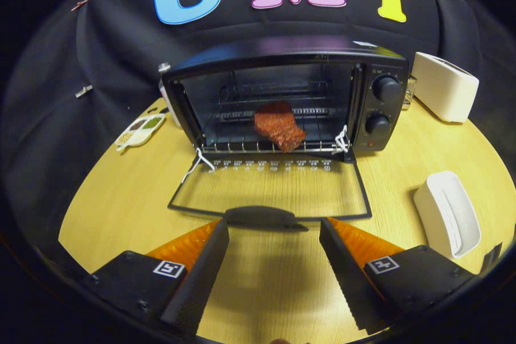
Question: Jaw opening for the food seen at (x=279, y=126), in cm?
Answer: about 5.2 centimeters

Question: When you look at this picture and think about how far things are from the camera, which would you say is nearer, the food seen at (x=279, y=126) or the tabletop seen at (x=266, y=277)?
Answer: the tabletop

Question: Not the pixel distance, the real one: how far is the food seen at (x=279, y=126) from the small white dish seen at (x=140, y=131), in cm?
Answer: about 43.0 centimeters

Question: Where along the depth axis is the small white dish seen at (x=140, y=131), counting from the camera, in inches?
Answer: about 17.5 inches

